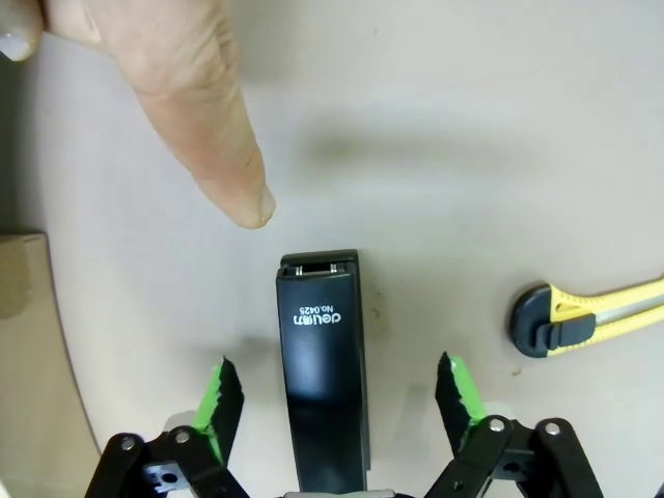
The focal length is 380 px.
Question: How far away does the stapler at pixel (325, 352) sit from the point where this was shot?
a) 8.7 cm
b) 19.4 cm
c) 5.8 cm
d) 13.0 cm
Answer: d

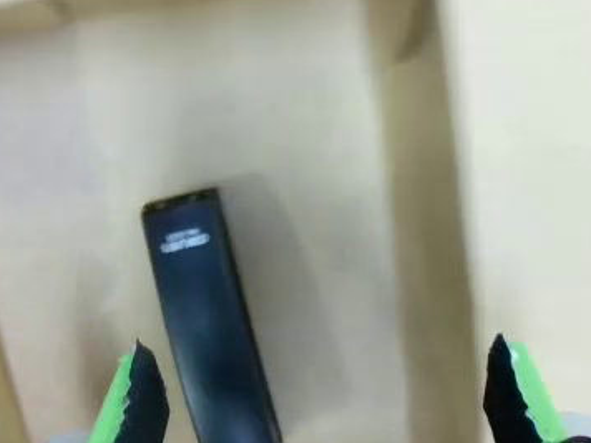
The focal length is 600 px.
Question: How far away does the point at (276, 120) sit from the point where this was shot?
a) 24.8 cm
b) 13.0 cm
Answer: a

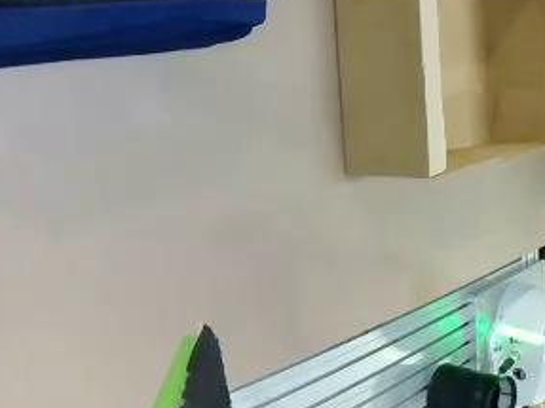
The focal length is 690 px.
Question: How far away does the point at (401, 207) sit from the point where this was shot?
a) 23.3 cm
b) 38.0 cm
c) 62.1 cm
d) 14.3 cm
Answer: c

